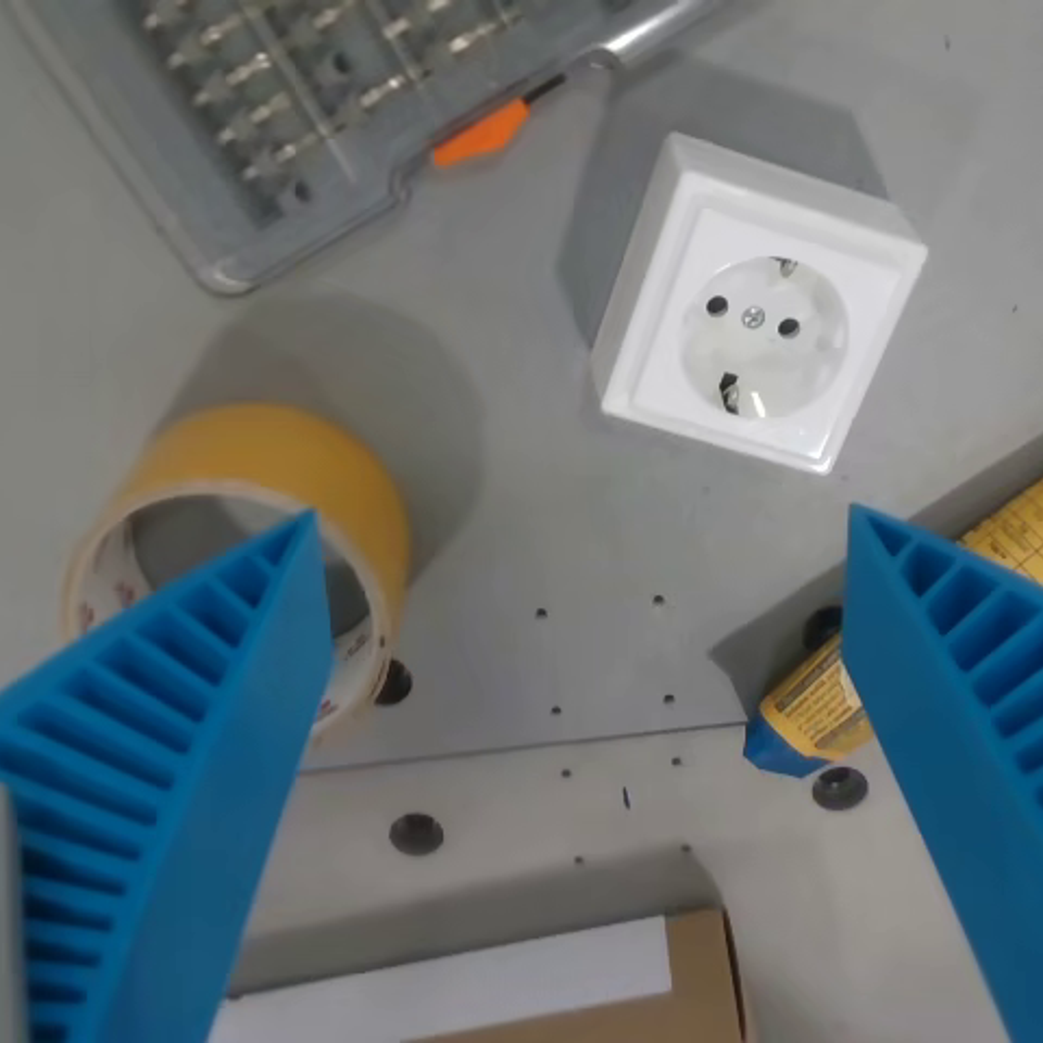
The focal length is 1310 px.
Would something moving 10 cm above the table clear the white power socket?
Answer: Yes
